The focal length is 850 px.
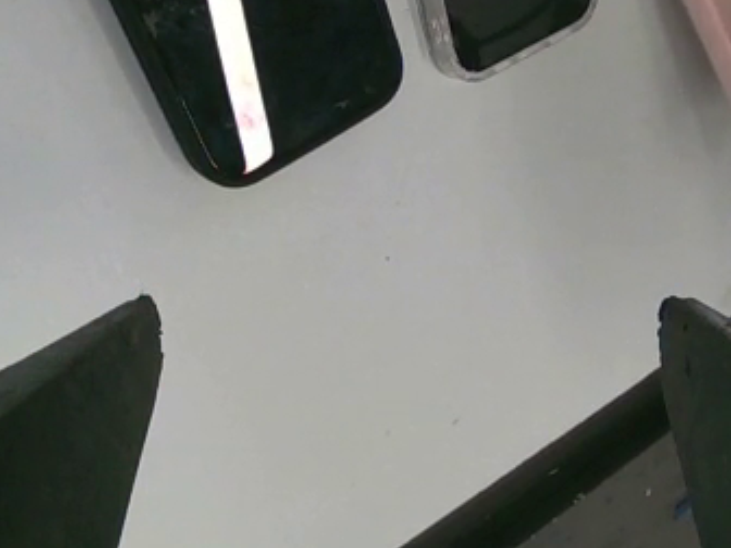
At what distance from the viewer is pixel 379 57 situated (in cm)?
26.4

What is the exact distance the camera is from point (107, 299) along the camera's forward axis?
252mm

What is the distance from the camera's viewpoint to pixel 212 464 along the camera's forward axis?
0.292 meters

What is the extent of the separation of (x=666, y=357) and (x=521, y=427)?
0.790 feet

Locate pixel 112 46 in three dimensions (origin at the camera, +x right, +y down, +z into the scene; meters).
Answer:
(-0.068, -0.062, 0.230)

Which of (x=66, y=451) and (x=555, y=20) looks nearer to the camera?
(x=66, y=451)

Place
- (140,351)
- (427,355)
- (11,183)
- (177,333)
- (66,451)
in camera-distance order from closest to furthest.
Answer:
1. (66,451)
2. (140,351)
3. (11,183)
4. (177,333)
5. (427,355)

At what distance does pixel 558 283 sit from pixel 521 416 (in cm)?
6.2

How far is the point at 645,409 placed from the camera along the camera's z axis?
43.8cm

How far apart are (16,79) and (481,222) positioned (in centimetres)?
17.4

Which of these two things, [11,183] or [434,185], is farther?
[434,185]

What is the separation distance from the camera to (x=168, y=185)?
0.252 m

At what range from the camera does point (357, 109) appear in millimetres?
265

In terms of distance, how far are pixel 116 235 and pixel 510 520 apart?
24.2 centimetres

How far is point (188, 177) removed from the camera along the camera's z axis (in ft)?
0.833

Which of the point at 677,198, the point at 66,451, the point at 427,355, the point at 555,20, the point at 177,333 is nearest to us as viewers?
the point at 66,451

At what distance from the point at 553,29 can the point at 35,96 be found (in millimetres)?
180

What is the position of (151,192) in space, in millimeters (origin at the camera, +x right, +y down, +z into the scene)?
(-62, -24, 249)

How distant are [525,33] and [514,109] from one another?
0.031 metres

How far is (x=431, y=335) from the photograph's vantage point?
33.0 cm

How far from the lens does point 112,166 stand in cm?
24.0

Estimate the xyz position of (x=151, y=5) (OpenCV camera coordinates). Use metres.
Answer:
(-0.056, -0.070, 0.221)

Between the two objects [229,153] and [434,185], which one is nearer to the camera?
[229,153]
